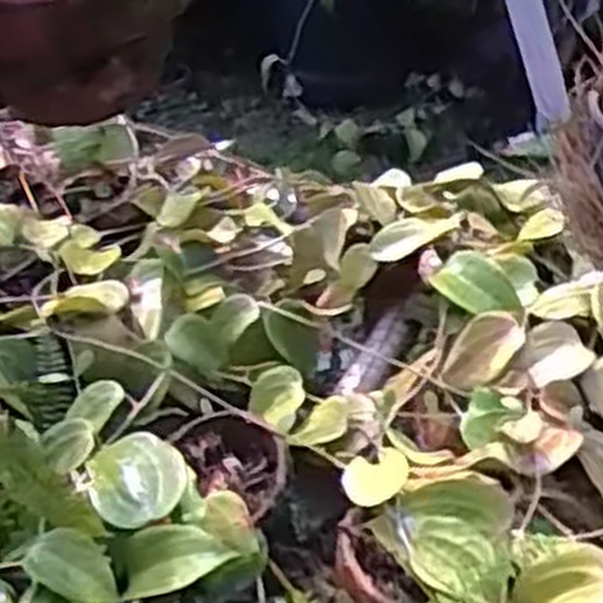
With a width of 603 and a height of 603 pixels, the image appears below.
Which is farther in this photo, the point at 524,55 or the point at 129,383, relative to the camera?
the point at 129,383

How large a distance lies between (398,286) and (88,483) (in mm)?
556

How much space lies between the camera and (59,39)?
46.9cm

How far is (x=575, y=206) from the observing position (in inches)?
18.16

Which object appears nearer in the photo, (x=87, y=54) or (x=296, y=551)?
(x=87, y=54)

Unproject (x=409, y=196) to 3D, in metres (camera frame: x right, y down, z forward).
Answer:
(0.140, -0.137, 1.330)

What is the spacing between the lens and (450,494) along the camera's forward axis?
101.4 cm

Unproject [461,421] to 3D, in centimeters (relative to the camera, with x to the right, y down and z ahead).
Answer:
(17.3, 13.0, 112.0)

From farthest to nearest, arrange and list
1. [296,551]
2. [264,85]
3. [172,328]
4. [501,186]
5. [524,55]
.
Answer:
[264,85] → [501,186] → [172,328] → [296,551] → [524,55]

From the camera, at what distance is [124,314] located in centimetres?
123.3

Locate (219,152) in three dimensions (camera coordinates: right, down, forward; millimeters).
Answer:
(-128, -233, 1590)

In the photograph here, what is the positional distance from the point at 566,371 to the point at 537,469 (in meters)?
0.149

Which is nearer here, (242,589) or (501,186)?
(242,589)

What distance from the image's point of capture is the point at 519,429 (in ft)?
3.593

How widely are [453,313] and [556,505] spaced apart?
295mm

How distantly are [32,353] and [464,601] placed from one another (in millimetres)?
541

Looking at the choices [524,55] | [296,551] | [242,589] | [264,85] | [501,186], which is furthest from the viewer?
[264,85]

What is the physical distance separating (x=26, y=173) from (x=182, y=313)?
42.3 centimetres

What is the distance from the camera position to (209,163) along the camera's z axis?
1584 millimetres

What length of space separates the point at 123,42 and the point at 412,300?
37.65 inches

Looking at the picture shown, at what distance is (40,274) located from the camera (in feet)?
4.379

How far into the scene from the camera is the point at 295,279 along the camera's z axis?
137.3 centimetres

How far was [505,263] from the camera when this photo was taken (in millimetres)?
1245
